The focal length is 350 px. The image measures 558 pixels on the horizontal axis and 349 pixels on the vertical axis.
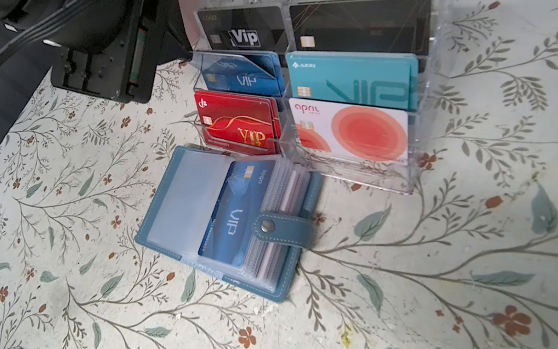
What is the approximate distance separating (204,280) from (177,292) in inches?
1.13

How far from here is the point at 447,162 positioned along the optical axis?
0.934 feet

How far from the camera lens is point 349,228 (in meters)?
0.285

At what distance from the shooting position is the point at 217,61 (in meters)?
0.317

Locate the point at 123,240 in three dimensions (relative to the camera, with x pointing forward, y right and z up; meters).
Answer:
(0.352, -0.166, -0.066)

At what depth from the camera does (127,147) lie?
414 millimetres

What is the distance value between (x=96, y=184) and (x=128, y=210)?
0.074 m

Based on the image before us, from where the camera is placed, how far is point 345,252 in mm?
278

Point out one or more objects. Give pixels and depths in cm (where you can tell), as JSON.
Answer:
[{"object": "acrylic card rack", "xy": [365, 178]}, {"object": "blue card", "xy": [223, 222], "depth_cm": 29.4}]

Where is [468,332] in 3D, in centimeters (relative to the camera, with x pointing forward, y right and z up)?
(23.6, 10.7, -8.7)

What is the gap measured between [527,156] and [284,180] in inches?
6.22

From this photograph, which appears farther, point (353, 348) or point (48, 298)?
point (48, 298)

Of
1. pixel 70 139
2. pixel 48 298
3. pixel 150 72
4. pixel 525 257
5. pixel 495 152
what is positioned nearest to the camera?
pixel 150 72

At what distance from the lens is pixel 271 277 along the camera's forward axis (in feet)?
0.869

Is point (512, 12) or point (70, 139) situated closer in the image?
point (512, 12)

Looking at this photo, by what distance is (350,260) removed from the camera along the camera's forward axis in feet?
0.898

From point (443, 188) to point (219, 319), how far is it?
0.190 m

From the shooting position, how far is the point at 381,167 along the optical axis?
0.297 metres
